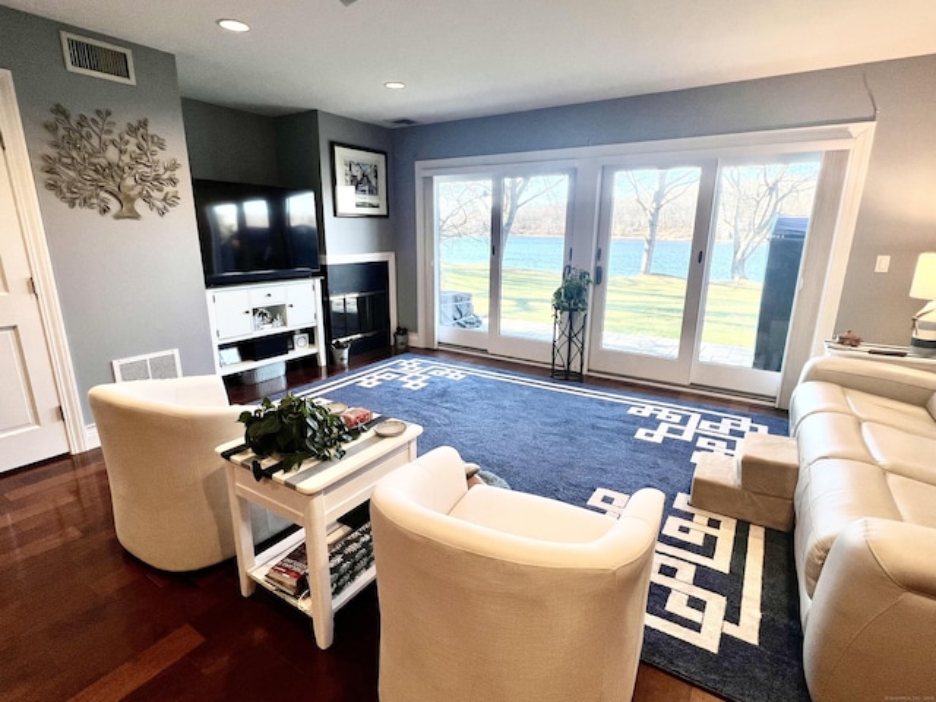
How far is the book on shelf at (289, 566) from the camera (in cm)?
165.4
